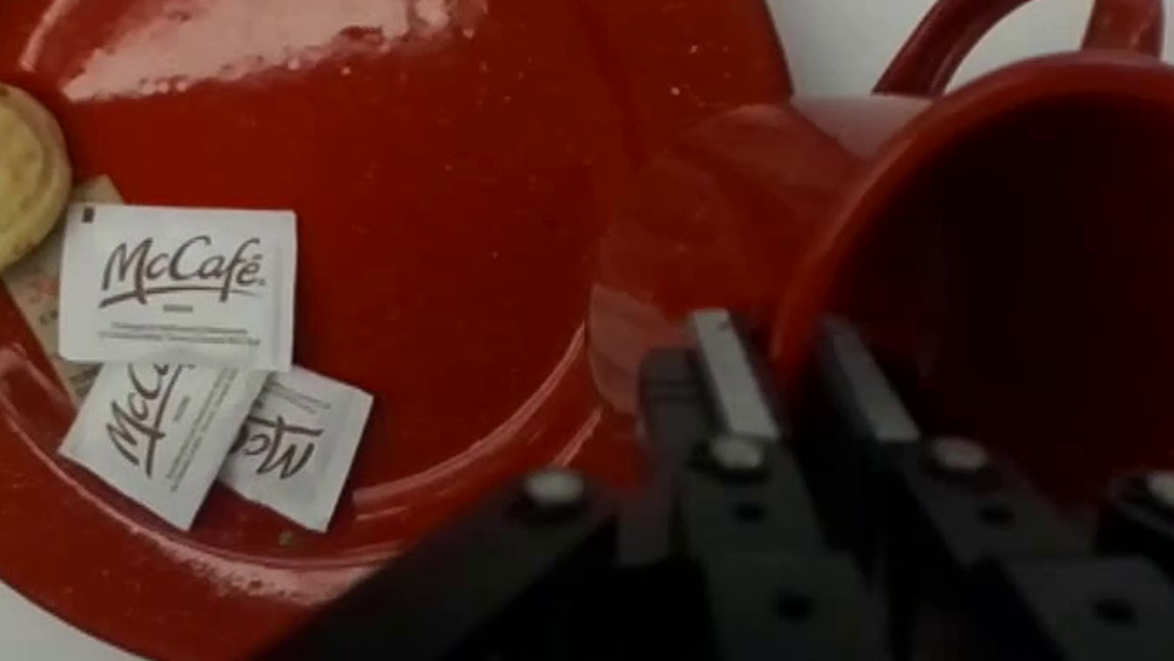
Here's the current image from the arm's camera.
Q1. The white paper tag at column 177, row 285: how wide?
(a) 41 millimeters
(b) 25 millimeters
A1. a

Q2. Estimate the distance that separates the cup at column 1050, row 219 and the white paper tag at column 177, row 285.
(a) 216 millimeters
(b) 375 millimeters
A2. a

Q3. How long is the white paper tag at column 177, row 285 in reality?
(a) 63 millimeters
(b) 135 millimeters
(c) 30 millimeters
A3. a

